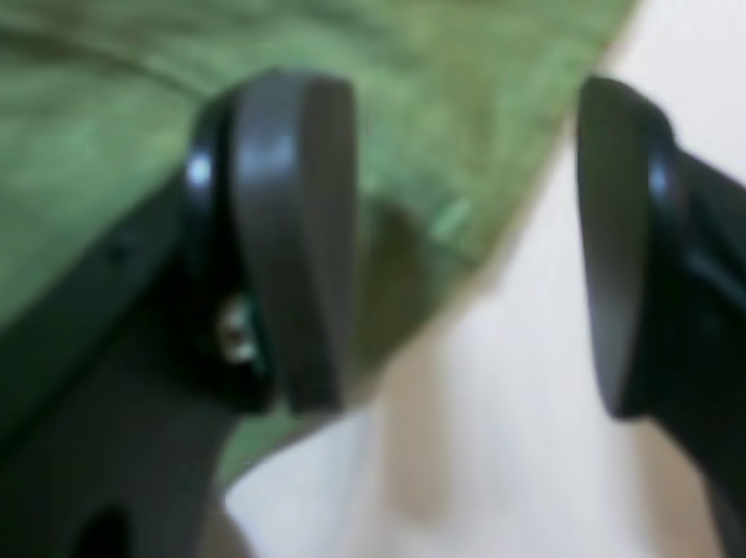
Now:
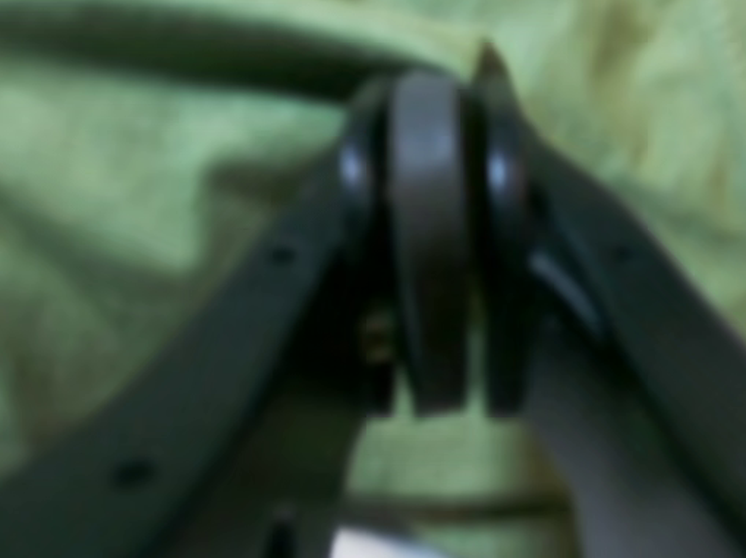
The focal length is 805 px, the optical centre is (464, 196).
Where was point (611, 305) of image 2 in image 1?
on the gripper
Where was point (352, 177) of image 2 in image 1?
on the gripper
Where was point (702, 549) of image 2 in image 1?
on the gripper
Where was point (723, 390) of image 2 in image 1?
on the gripper
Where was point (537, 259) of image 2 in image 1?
on the gripper
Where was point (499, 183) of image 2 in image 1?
on the gripper
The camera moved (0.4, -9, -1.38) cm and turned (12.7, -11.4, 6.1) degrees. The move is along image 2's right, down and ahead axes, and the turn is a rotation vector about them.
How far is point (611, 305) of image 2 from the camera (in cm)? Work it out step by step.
Match in image 1: it moves with the camera, so can't triangulate
Estimated depth ≈ 7.6 cm
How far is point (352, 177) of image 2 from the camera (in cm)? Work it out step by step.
Match in image 1: it moves with the camera, so can't triangulate
Estimated depth ≈ 9.3 cm
